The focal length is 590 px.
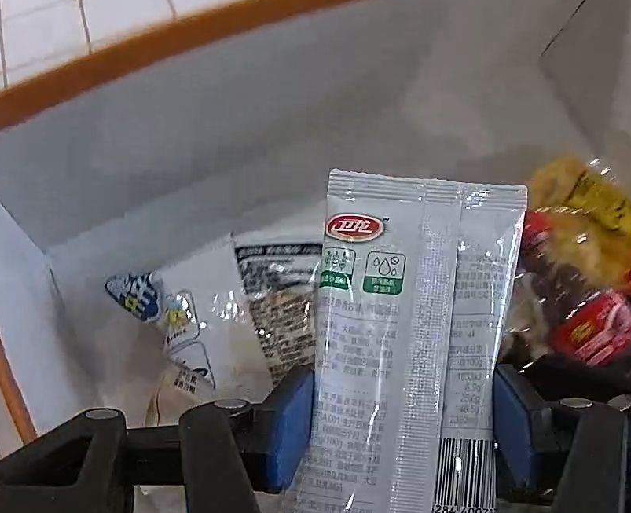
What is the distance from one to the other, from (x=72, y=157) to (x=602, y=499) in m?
0.180

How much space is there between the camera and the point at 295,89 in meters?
0.221

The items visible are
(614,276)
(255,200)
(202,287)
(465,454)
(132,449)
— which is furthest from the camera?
(255,200)

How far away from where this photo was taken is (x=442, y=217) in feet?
0.511

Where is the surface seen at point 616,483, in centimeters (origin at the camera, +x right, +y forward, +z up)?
(4.0, 6.8, -3.2)

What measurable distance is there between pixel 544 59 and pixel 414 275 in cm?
22.3

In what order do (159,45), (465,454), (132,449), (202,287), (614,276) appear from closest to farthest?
(132,449) < (465,454) < (159,45) < (202,287) < (614,276)

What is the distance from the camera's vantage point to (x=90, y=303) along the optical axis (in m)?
0.236

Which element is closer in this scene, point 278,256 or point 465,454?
point 465,454

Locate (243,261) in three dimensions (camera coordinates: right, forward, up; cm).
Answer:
(-2.4, 19.3, -0.2)

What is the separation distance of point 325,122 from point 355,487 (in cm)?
17.3

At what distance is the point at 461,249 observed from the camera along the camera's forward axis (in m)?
0.152

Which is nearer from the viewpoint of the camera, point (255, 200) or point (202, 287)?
point (202, 287)

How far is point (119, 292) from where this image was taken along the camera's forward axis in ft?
0.686

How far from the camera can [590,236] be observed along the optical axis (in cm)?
22.8

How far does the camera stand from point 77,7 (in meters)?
0.283

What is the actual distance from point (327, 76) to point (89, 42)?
14.2 centimetres

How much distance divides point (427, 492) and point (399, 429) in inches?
0.69

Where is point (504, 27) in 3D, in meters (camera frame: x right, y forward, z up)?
(0.086, 0.251, 0.108)

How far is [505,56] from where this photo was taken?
285 millimetres

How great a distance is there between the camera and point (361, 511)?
13.4 cm

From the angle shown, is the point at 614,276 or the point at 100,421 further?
the point at 614,276

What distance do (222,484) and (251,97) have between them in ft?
0.525
